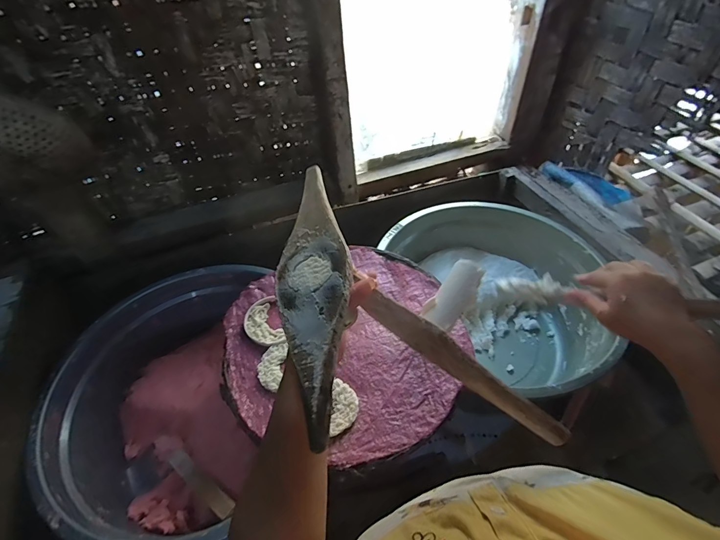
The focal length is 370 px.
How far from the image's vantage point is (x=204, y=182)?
2.724ft

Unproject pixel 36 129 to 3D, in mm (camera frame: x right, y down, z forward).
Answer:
(-421, -183, 480)

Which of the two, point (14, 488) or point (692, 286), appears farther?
point (692, 286)

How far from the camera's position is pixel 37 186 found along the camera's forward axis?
54.0 cm

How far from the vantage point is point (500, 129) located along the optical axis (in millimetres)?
963

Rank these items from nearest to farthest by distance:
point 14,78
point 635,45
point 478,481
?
point 478,481
point 14,78
point 635,45

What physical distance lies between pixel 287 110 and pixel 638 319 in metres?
0.706

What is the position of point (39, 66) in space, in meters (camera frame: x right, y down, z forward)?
(-0.511, -0.325, 0.588)

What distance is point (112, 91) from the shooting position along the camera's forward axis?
0.654 m

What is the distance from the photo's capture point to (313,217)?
345 millimetres

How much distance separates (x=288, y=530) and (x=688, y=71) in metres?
0.893

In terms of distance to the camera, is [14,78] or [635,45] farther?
[635,45]

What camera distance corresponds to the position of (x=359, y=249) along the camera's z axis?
66.2cm

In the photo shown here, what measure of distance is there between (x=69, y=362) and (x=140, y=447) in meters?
0.188

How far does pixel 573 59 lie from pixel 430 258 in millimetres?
534

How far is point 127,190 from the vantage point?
2.560ft

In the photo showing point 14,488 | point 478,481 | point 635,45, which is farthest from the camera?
point 635,45

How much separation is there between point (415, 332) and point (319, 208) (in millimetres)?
147

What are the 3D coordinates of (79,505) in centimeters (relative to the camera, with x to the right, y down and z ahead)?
(-34.2, 28.7, 45.1)

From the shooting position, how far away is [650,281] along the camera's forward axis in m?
0.392

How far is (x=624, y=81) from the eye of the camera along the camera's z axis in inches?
28.92

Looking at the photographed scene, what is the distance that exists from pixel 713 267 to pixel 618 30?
490 millimetres

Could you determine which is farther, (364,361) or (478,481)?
(364,361)
